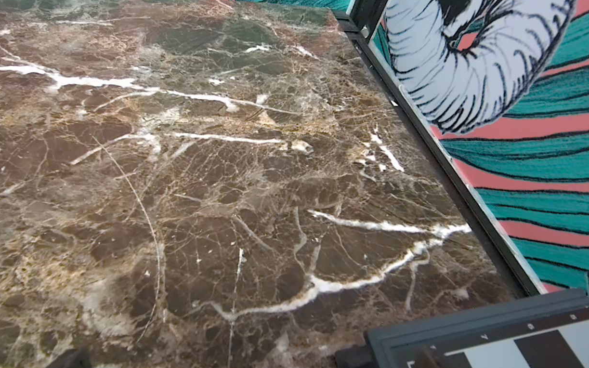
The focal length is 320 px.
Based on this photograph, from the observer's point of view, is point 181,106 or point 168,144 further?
point 181,106

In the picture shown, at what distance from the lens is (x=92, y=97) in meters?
0.223

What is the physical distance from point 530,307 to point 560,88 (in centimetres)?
18.2

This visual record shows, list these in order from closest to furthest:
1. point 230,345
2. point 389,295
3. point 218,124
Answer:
point 230,345 < point 389,295 < point 218,124

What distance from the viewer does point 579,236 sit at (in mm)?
270

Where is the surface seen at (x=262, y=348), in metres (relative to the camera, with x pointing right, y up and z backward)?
(-0.017, -0.076, -0.161)

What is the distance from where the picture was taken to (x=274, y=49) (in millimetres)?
323

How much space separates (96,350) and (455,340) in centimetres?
15.9

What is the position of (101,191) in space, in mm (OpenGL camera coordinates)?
(-118, -5, -183)

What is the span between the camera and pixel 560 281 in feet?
0.931

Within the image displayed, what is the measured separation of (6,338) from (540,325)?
24.5cm

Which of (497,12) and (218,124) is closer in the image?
(218,124)

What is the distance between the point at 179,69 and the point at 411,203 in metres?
0.211

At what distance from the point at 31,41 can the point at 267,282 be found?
26.6 cm

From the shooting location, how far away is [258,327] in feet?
0.544

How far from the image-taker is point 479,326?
6.26 inches

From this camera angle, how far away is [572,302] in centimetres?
18.4

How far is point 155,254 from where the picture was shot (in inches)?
6.74

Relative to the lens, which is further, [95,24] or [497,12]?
[497,12]

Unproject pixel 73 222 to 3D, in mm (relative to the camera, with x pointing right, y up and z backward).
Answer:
(-124, -20, -167)

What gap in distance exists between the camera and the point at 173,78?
259mm

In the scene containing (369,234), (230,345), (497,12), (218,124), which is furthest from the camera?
(497,12)

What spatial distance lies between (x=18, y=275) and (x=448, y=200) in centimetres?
27.6
